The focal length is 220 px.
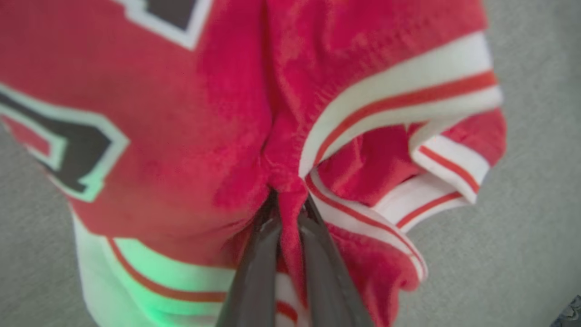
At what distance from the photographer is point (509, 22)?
0.151 meters

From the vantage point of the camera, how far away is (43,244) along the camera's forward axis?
0.332 ft

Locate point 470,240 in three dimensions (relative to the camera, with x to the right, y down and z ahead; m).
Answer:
(0.112, 0.051, 0.134)

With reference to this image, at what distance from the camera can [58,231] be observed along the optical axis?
0.103m

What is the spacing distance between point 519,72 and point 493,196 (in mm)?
91

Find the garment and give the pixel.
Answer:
[204, 136]

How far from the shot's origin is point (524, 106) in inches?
5.77

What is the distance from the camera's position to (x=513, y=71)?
14.6cm

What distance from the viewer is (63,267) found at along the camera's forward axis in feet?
0.332

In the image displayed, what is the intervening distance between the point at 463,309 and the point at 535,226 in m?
0.079

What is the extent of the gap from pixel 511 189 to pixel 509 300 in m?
0.077

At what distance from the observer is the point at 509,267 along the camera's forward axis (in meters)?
0.142

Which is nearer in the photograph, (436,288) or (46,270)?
(46,270)

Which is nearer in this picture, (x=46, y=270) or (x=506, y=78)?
(x=46, y=270)

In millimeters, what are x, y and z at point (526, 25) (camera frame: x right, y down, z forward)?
(177, -99, 153)

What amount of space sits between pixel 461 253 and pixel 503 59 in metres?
0.134

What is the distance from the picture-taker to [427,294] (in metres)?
0.132
